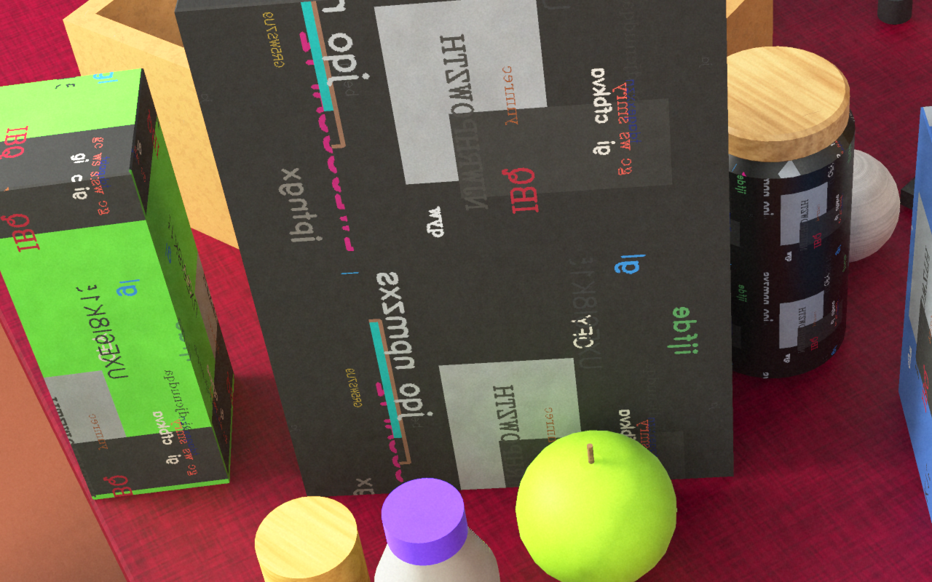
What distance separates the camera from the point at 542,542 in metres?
0.736

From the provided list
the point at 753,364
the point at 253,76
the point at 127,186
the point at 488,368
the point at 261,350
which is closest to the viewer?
the point at 253,76

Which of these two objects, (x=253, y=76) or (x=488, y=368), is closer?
(x=253, y=76)

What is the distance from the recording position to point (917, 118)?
3.172ft

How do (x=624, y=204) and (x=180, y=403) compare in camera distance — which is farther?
(x=180, y=403)

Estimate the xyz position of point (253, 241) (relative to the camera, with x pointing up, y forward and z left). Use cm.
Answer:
(2.0, 71.1, 8.5)

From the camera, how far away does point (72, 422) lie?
79.8 centimetres

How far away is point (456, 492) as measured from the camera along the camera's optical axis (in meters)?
0.646

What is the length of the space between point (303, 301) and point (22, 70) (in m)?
0.440

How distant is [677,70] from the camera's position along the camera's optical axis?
646 millimetres

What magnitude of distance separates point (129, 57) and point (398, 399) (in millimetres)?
250

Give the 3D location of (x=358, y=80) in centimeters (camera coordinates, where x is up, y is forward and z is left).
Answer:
(7.7, 65.3, 3.9)

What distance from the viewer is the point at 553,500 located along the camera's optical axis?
0.731m

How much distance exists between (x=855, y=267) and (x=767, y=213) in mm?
144

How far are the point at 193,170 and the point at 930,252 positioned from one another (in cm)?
39.5

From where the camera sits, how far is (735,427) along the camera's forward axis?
2.701ft

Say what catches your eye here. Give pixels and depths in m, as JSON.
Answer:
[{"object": "box", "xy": [113, 284], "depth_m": 0.743}]

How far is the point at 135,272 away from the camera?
29.08 inches
